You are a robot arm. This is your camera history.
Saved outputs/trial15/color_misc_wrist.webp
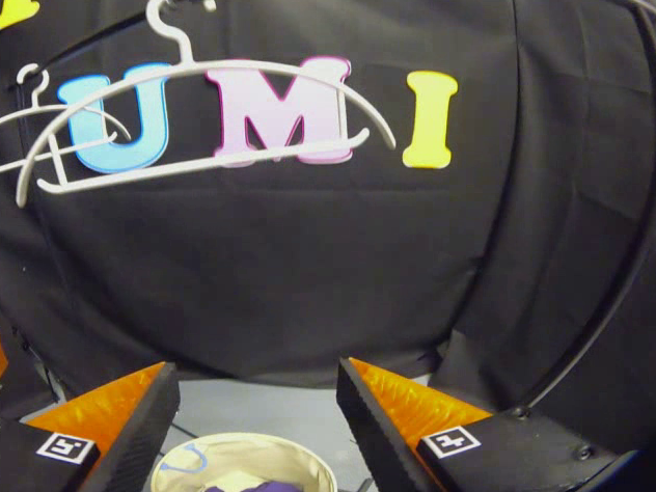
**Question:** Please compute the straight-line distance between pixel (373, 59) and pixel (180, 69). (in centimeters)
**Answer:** 69.3 cm

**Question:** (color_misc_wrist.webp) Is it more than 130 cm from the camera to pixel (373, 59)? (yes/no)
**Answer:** no

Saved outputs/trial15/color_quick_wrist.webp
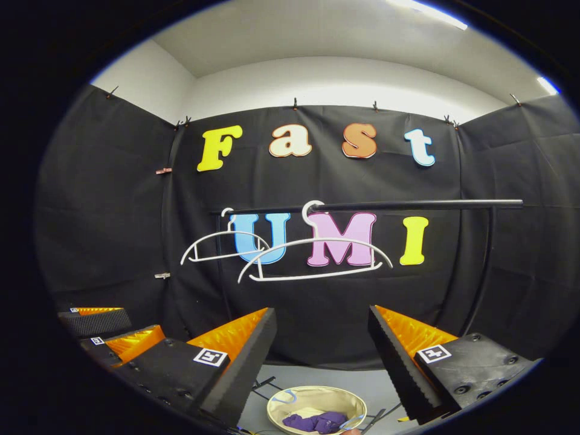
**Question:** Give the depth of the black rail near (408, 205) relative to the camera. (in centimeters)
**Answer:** 29.6 cm

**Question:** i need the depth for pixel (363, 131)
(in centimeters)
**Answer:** 97.6 cm

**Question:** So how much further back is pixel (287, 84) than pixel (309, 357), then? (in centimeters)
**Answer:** 16.8 cm

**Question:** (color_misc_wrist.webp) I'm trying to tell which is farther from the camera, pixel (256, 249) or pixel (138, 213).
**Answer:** pixel (256, 249)

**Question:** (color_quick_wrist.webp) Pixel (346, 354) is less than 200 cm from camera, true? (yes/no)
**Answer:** yes

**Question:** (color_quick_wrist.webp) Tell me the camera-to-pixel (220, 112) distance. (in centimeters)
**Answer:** 114.0 cm

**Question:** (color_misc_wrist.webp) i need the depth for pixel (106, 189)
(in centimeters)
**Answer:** 71.9 cm

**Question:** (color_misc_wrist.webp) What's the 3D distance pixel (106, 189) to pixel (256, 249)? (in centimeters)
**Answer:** 46.1 cm

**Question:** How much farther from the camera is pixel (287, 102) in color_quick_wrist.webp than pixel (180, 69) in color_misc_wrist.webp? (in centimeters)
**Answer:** 90.3 cm

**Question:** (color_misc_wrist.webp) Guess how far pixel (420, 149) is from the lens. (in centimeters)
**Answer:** 88.0 cm

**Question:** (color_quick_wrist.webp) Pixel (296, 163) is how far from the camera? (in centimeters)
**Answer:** 100.1 cm

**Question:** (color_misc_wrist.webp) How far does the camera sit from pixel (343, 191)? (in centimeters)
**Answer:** 88.9 cm

